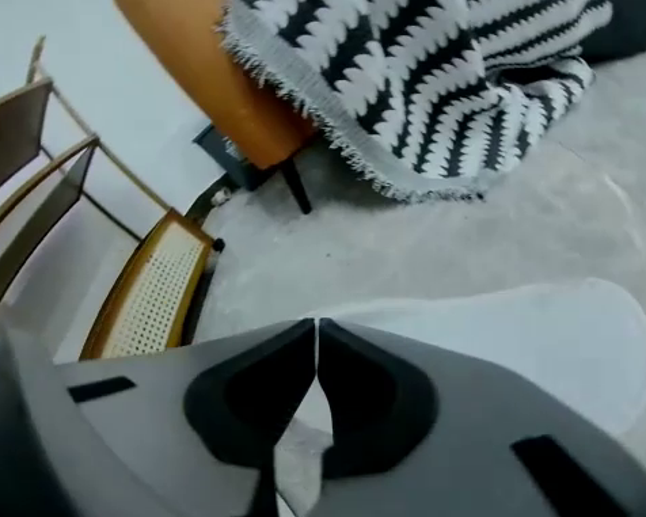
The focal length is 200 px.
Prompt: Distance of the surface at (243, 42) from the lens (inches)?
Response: It's roughly 5.1 in from the lens.

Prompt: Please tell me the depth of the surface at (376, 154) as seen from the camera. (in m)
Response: Looks like 0.224 m.

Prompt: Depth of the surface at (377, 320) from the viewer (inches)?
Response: That's 8.8 in.

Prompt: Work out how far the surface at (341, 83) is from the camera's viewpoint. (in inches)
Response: About 6.3 in from the camera.

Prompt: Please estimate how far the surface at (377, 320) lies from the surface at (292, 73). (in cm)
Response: About 28.1 cm, straight-line.

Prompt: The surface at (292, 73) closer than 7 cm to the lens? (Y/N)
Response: N

